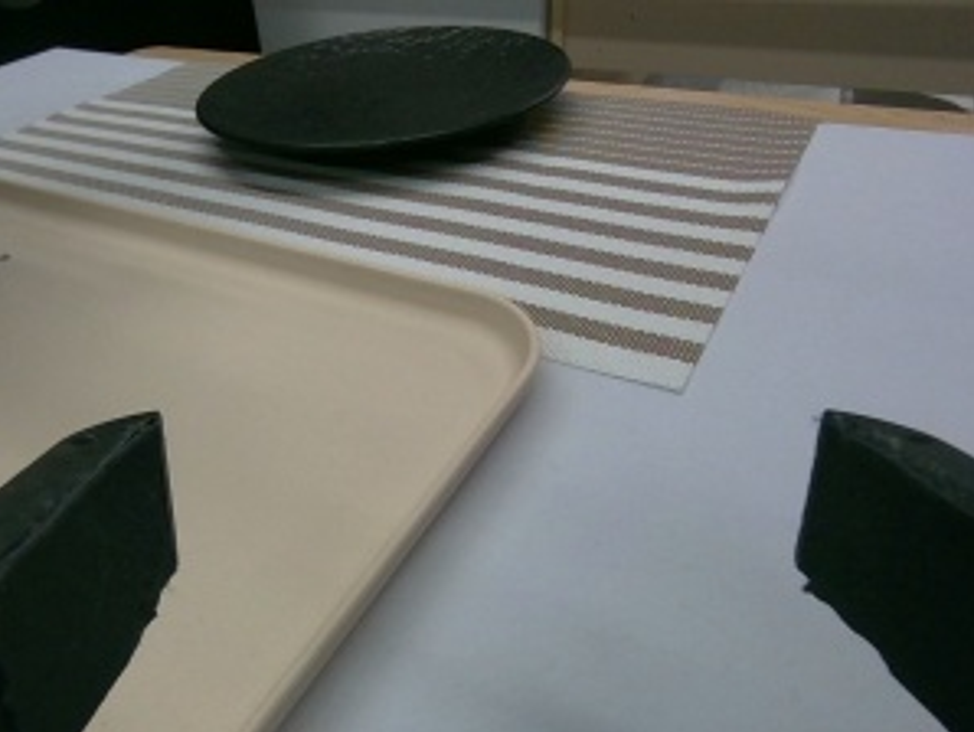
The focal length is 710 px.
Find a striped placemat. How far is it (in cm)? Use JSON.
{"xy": [596, 217], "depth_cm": 29.4}
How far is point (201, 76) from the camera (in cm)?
52.0
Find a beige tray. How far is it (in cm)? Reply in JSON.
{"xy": [331, 374], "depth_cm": 22.5}
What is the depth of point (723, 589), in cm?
15.8
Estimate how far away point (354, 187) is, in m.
0.339
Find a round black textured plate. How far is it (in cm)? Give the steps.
Pixel: (374, 89)
Endpoints: (197, 113), (567, 67)
Span in pixels = sqrt((567 - 197)^2 + (113 - 67)^2) = 373 px
Real span ≈ 20.1 cm
Depth = focal length * real span / span in pixels = 710 * 20.1 / 373 = 38.3 cm
